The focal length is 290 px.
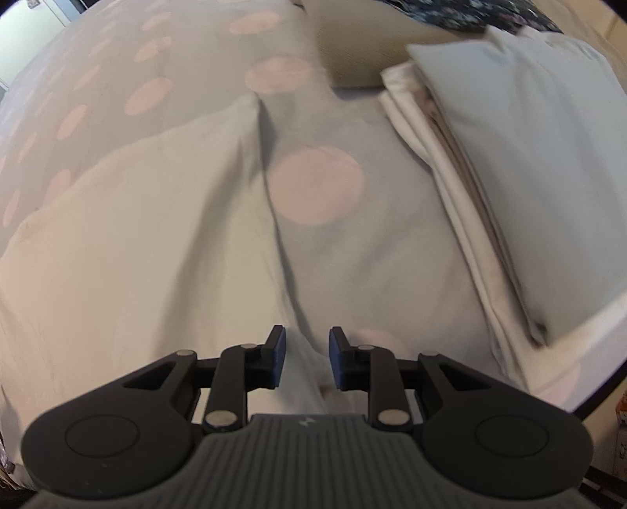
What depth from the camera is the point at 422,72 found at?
5.96 inches

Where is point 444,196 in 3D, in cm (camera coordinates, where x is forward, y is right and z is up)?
(18.7, 9.7, 4.9)

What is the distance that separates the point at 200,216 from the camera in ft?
0.762

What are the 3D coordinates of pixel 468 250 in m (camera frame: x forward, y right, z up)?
(0.179, 0.110, 0.011)

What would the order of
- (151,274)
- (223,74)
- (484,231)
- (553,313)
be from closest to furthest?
(553,313), (484,231), (151,274), (223,74)

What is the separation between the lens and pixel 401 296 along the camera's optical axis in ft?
0.642

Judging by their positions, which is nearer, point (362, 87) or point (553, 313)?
point (553, 313)

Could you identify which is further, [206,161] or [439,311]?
[206,161]

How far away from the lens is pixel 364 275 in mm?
203

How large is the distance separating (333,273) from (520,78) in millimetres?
208

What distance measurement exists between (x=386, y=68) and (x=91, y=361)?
1.259 ft

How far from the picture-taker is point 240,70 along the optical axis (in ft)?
0.899

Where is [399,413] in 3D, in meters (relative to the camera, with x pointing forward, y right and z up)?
(0.058, 0.021, -0.033)

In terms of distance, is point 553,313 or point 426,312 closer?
point 553,313

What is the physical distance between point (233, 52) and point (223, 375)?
1.221 ft

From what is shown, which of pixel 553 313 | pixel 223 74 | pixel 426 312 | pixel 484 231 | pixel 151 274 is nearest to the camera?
pixel 553 313

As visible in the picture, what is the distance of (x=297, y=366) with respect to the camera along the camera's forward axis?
0.557 ft

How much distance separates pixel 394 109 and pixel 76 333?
36.1 cm

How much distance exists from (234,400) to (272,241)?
16.2 centimetres

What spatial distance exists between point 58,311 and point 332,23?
15.76 inches

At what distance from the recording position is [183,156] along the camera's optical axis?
252 millimetres

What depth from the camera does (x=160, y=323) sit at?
216 millimetres

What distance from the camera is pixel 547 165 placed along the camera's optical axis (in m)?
0.120
